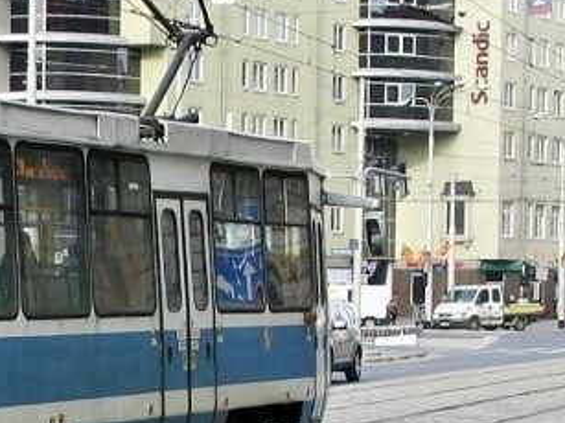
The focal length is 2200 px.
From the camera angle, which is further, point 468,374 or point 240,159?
point 468,374

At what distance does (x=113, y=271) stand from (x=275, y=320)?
3197 mm

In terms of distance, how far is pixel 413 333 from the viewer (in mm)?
66919

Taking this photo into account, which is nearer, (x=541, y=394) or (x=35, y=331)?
(x=35, y=331)

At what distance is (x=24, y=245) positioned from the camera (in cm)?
1613

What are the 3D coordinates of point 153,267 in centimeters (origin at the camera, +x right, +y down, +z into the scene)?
(-105, 46, 1797)

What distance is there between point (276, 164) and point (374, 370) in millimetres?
26571

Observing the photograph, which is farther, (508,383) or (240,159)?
(508,383)

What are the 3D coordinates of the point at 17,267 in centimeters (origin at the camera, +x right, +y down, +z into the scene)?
(-193, 41, 1600)

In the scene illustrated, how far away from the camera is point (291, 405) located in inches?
823

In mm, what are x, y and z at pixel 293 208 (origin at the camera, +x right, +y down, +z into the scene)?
(105, -26, 20828)

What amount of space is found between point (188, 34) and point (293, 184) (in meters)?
2.88

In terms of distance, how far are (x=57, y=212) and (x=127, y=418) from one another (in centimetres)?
187

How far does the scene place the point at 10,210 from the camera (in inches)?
630

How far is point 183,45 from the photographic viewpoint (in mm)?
22742

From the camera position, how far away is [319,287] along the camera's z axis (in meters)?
21.4

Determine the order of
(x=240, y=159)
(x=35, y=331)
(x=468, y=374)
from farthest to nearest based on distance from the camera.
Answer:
(x=468, y=374), (x=240, y=159), (x=35, y=331)

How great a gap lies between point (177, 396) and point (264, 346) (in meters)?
1.85

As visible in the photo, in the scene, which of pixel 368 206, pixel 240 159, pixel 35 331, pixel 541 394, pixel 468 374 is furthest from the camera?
pixel 468 374

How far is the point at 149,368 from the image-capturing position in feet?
58.3

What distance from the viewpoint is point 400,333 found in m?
67.0

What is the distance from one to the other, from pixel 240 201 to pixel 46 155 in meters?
3.52

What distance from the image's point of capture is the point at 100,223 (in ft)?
56.5
